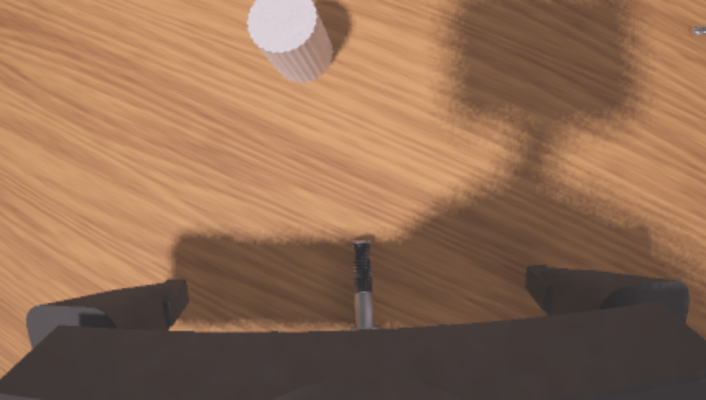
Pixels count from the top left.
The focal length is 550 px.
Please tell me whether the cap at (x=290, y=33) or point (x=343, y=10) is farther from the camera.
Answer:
point (x=343, y=10)
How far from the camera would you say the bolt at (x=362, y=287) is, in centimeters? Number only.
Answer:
16.2
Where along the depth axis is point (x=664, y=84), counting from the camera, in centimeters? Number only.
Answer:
16.3
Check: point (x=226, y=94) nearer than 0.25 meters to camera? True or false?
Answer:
true
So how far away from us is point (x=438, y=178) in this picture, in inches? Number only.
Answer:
6.7
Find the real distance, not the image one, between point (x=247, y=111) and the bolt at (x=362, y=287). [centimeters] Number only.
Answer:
6.8
